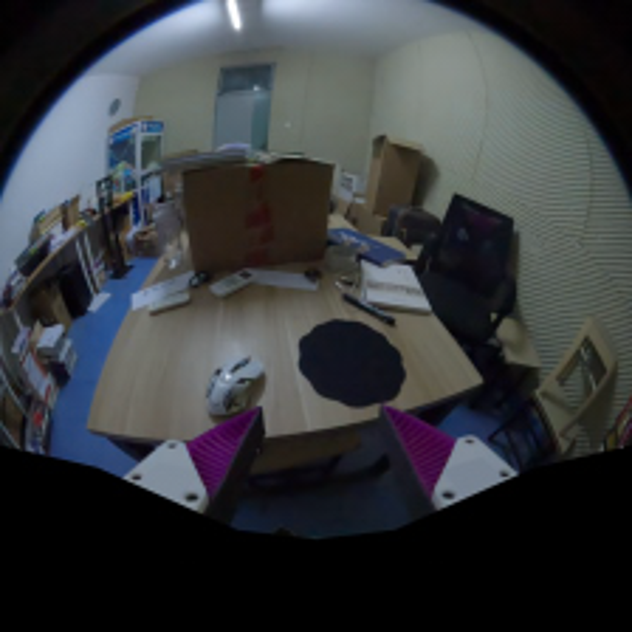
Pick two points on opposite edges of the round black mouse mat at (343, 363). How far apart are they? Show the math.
Actual span ≈ 19.6 cm
Opposite edges: (300, 363), (402, 363)
Apparent span = 402 - 300 = 102 px
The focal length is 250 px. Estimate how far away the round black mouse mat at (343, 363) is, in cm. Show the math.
Distance from the camera = focal length * actual span / apparent span = 250 * 19.6 / 102 = 48.0 cm
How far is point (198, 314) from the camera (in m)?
0.53
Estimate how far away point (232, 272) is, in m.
0.69
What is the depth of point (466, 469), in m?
0.07
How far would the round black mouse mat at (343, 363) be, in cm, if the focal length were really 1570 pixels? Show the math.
Distance from the camera = focal length * actual span / apparent span = 1570 * 19.6 / 102 = 301.7 cm
